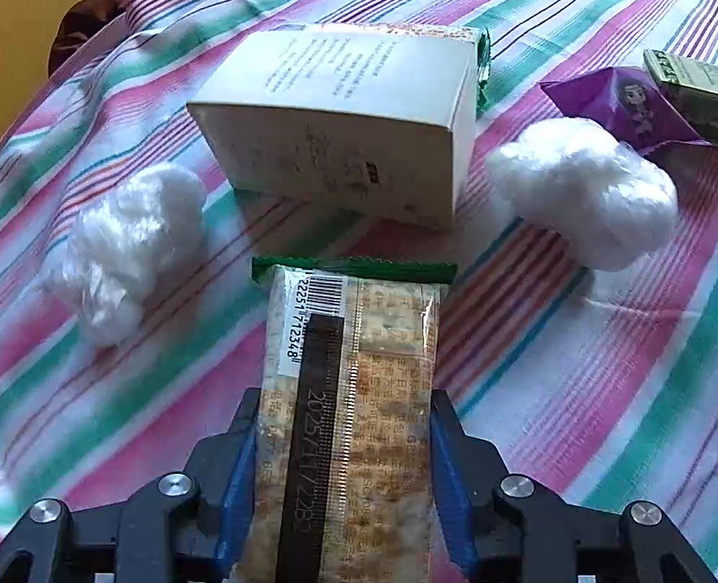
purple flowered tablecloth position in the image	purple flowered tablecloth not found
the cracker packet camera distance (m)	0.11
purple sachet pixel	x=628, y=110
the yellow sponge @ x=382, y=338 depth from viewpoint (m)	not found
